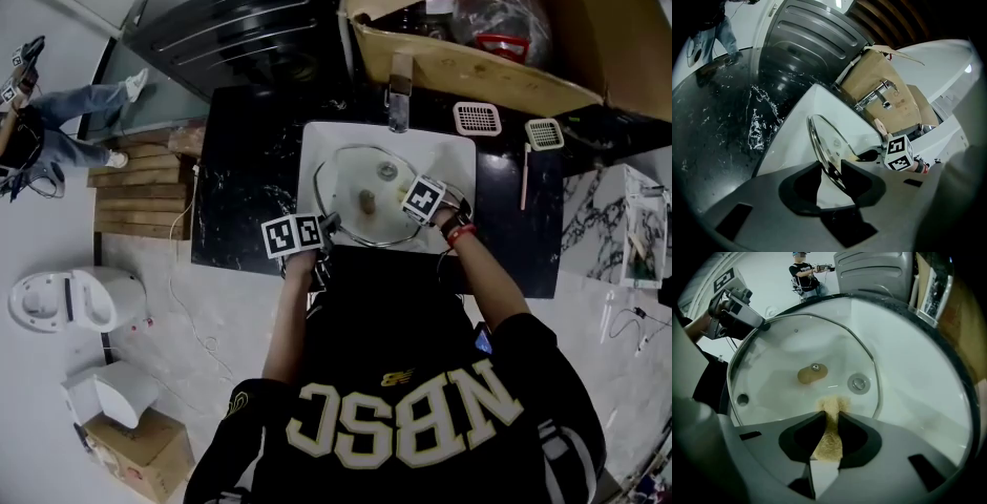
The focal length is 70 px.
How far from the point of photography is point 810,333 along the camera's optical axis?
21.7cm

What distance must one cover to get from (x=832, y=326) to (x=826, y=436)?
0.288 m

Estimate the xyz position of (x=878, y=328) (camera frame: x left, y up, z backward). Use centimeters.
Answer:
(-11.1, 11.0, -13.8)

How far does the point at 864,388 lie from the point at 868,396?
0.027 meters

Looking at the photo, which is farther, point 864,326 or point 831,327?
point 831,327

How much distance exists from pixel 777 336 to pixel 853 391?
0.966 ft

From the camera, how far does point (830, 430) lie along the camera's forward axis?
101 mm

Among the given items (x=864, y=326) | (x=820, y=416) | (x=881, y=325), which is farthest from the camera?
(x=864, y=326)

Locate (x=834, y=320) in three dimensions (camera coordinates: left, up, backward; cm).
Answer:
(-1.2, 18.8, -21.7)

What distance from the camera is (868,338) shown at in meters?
0.182

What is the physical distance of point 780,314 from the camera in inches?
6.36

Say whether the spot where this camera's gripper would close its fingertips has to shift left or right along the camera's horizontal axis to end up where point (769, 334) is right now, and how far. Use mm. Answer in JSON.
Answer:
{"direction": "left", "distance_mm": 194}

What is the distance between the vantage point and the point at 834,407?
10.9 cm

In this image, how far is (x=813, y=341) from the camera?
0.714 feet

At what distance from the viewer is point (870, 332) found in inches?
6.62

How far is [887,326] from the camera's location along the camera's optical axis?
11.4cm

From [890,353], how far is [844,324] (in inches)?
7.09

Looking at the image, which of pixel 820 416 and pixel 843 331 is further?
pixel 843 331

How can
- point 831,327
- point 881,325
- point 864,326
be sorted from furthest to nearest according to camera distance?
1. point 831,327
2. point 864,326
3. point 881,325

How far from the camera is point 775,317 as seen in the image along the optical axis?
0.163 meters

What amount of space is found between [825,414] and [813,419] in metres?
0.029

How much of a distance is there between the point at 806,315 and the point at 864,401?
0.306m

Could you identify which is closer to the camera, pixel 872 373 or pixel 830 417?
pixel 830 417

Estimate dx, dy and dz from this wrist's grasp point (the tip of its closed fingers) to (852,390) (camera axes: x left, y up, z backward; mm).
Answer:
(-67, 16, -86)

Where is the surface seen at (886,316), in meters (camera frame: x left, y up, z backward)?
(-0.113, 0.120, -0.103)

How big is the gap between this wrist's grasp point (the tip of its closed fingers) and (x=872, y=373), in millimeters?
172
